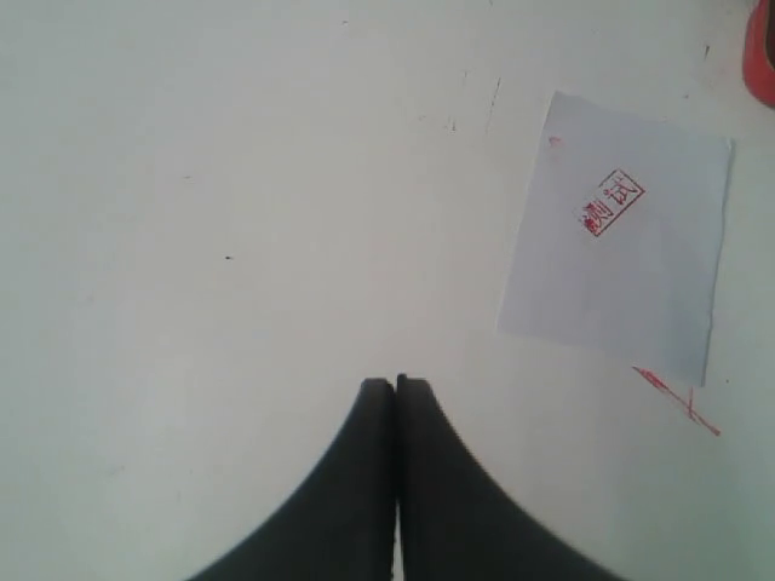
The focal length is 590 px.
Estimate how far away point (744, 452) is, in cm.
28.7
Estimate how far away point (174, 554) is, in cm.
26.5
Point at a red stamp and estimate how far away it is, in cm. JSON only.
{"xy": [618, 193], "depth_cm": 32.5}
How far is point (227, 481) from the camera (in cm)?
27.5
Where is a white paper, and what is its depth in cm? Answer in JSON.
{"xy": [620, 235], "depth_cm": 31.8}
